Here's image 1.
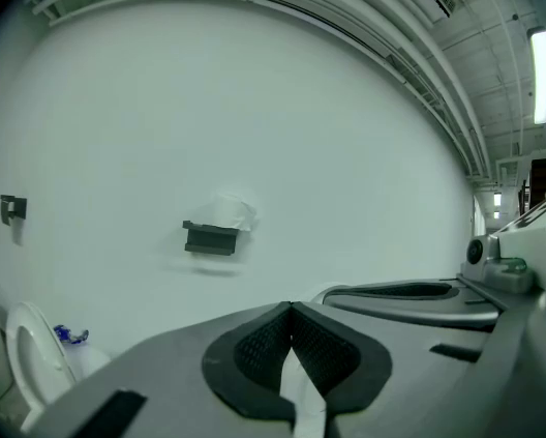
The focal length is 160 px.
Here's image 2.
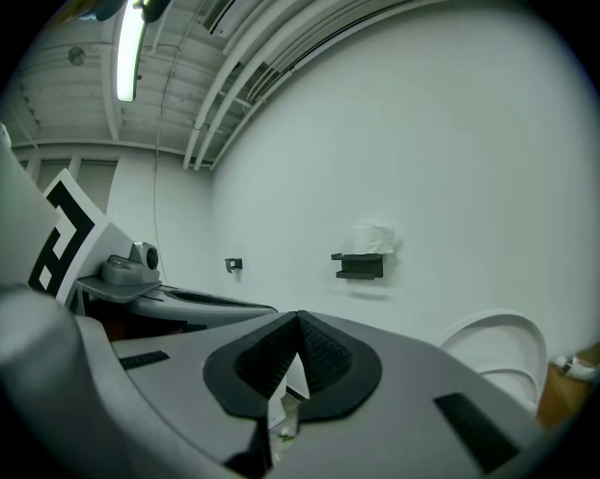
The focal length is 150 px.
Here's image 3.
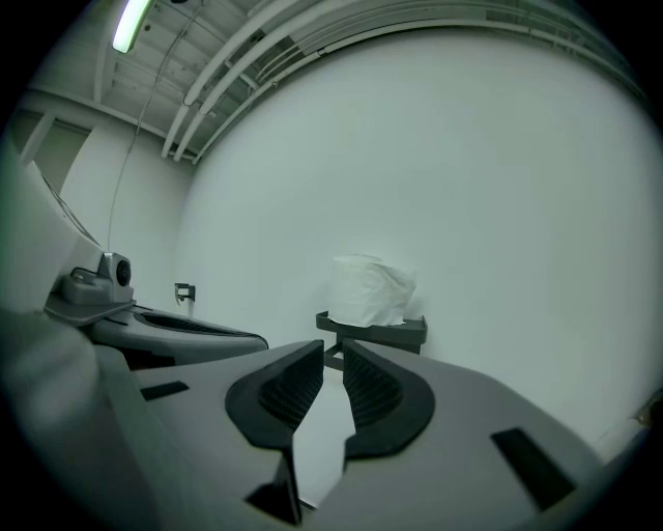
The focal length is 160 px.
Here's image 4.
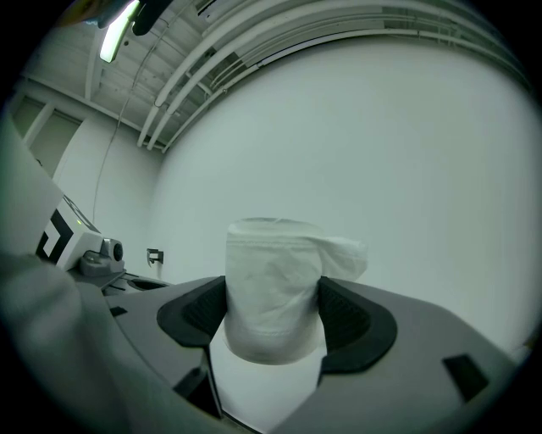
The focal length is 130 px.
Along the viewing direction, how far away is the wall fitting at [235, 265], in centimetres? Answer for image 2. About 134.0cm
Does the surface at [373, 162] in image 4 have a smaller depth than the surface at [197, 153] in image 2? Yes
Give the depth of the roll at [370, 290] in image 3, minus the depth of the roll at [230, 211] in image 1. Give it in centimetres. -25.9cm
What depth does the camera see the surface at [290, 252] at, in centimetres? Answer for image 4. About 7.5cm
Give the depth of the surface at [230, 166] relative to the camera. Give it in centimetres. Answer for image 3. About 77.3cm
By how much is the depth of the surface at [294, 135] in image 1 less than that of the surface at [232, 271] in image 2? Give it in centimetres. 81.0cm
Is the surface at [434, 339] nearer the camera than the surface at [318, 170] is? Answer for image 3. Yes
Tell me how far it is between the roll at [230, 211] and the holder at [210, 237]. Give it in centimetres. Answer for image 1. About 14.1cm
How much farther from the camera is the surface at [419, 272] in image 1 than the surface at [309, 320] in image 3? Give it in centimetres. 56.7cm
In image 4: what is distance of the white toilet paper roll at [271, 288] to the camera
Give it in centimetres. About 7.0cm
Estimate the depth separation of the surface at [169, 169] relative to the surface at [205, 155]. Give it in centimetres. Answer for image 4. About 47.8cm
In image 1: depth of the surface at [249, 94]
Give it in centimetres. About 56.7cm
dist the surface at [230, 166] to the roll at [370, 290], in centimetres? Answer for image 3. About 109.0cm
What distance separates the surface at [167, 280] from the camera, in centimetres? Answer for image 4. About 69.1cm
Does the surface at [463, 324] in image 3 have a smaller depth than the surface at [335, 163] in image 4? Yes
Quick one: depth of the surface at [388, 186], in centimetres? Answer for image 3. About 30.5cm
